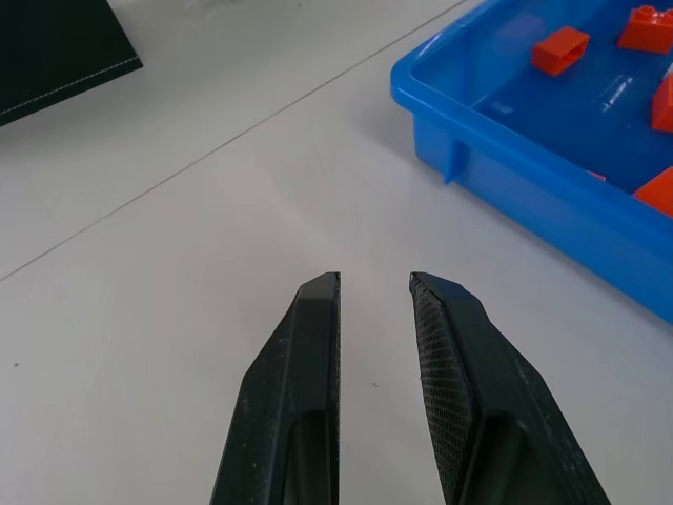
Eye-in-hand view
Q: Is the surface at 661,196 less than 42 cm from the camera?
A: yes
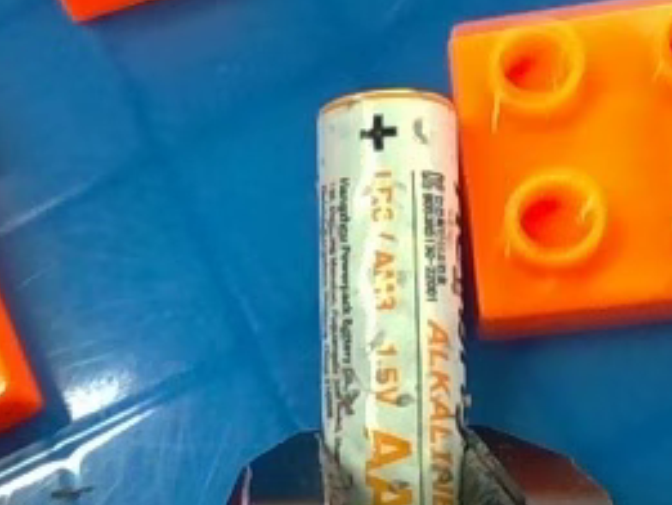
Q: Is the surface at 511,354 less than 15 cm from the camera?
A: yes
